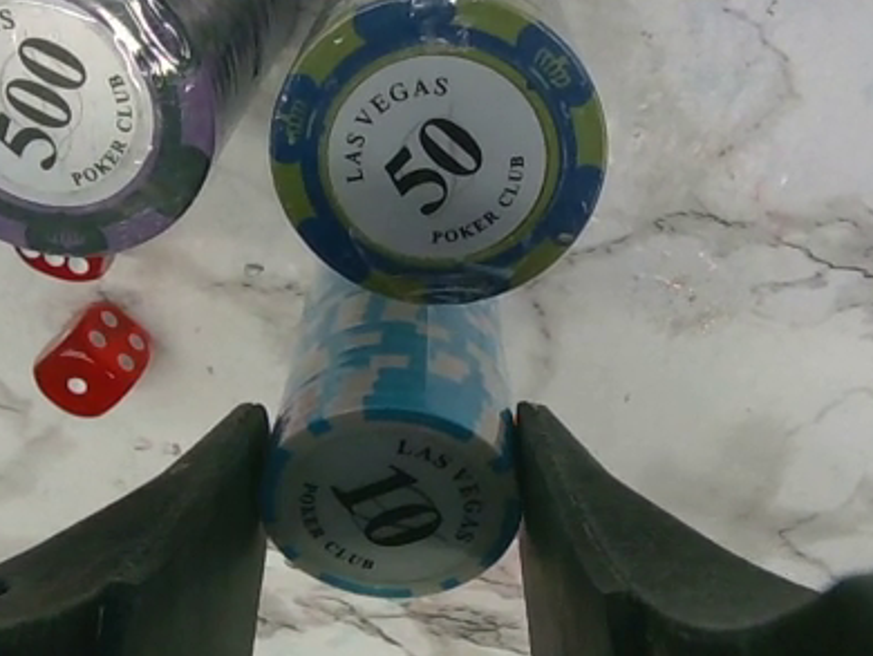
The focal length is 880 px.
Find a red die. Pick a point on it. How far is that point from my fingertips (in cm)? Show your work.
Where the fingertips would meet: pixel (399, 428), depth ≈ 14.9 cm
Red die: pixel (97, 361), depth ≈ 18.2 cm
Forward = object depth − fingertip depth = 18.2 − 14.9 = 3.3 cm
Right of the fingertips ≈ -6.4 cm
Down from the fingertips ≈ -0.9 cm
Straight-line distance = √(forward² + right² + down²) = √(3.3² + (-6.4)² + (-0.9)²) = 7.3 cm
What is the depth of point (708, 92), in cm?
16.5
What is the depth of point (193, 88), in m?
0.10
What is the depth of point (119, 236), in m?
0.11
